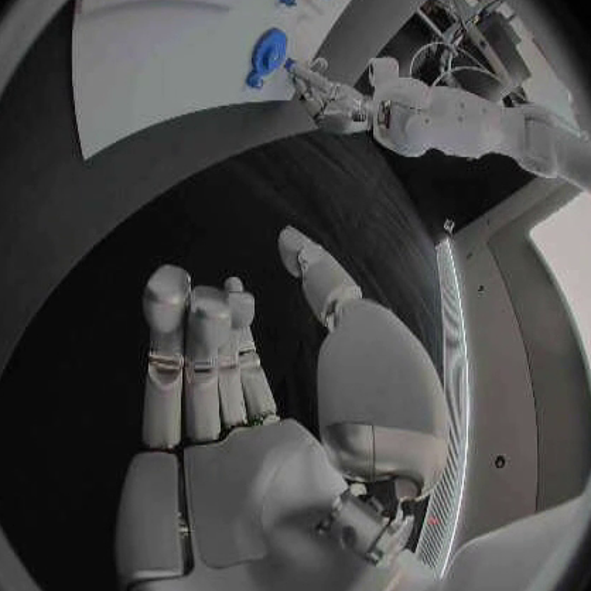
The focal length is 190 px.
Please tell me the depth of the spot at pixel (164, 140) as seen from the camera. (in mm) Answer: 177 mm.
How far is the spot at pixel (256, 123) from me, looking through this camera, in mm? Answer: 331 mm.
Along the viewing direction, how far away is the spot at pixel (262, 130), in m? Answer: 0.372 m.
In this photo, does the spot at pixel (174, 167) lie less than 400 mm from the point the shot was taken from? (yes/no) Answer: Yes.
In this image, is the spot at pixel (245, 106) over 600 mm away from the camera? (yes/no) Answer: No.
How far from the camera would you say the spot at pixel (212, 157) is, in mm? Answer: 299 mm.
